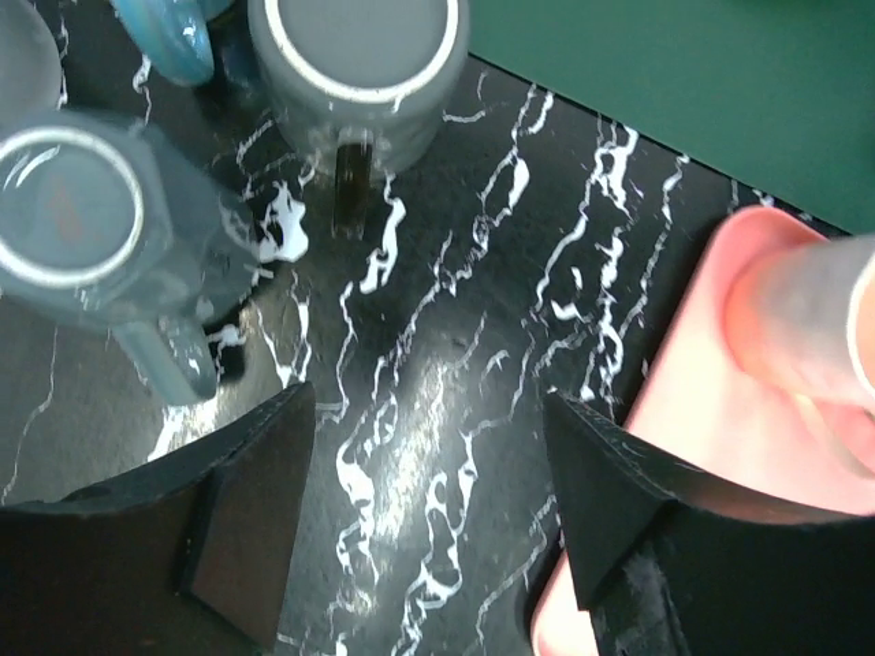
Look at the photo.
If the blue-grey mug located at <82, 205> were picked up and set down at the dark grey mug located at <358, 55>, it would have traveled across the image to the right.
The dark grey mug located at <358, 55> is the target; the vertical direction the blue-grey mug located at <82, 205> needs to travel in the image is up.
